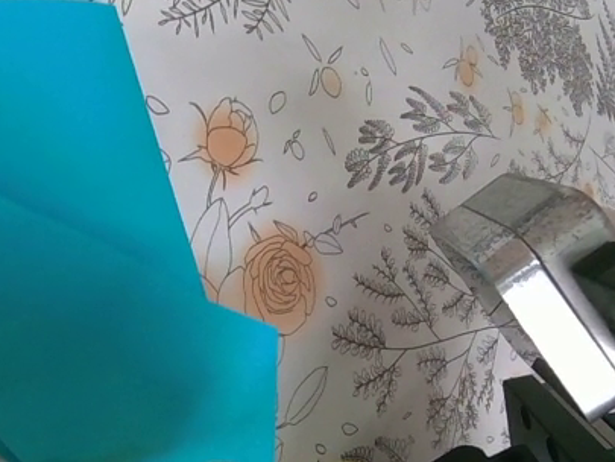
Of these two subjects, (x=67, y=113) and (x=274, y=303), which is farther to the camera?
(x=274, y=303)

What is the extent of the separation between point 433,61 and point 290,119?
8.8 centimetres

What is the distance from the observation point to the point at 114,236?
116 mm

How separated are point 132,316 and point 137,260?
0.012m

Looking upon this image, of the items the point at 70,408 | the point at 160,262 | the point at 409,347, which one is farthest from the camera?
the point at 409,347

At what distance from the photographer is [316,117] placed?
17.4 cm

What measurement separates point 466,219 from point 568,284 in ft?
0.093

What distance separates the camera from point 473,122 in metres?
0.247

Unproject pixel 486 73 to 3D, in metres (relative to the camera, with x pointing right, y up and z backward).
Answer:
(0.076, 0.067, -0.262)

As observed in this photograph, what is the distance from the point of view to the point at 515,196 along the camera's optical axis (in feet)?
0.398

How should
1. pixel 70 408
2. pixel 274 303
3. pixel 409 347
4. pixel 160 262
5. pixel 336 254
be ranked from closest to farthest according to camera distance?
pixel 70 408 → pixel 160 262 → pixel 274 303 → pixel 336 254 → pixel 409 347

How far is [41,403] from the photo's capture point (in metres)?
0.099

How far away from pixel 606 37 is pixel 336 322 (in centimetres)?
33.5

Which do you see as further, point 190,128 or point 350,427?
point 350,427

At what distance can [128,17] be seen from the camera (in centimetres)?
13.0

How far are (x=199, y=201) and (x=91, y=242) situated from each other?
3.4 centimetres

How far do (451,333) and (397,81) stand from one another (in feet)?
0.298

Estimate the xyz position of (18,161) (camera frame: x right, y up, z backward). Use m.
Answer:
(-0.051, 0.012, -0.103)

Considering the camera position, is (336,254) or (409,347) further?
(409,347)

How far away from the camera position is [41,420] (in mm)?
99

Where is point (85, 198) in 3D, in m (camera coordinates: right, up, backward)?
(-0.043, 0.006, -0.113)

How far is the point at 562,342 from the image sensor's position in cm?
10.7

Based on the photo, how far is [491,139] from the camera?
258 mm
